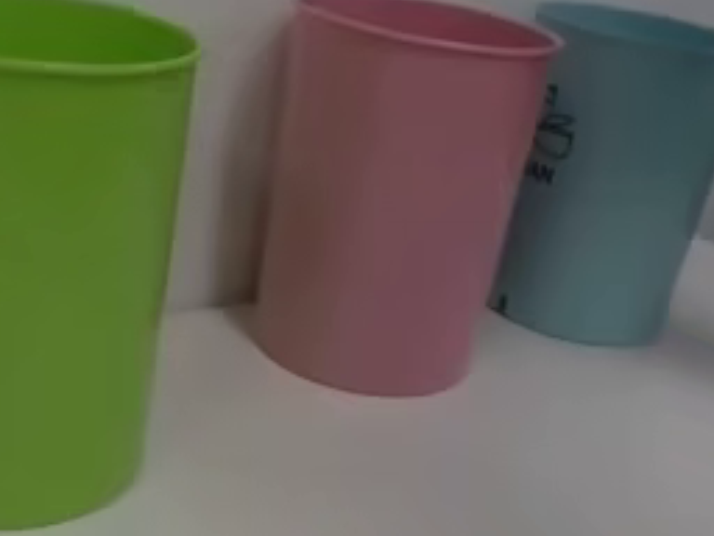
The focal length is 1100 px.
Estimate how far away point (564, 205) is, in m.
0.715
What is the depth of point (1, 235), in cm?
42.9
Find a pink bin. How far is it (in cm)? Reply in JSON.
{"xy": [400, 166], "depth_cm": 58.1}
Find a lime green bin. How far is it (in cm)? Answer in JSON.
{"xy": [9, 213], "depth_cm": 42.4}
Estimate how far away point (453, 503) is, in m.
0.553
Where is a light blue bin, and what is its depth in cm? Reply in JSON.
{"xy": [628, 146], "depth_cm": 68.7}
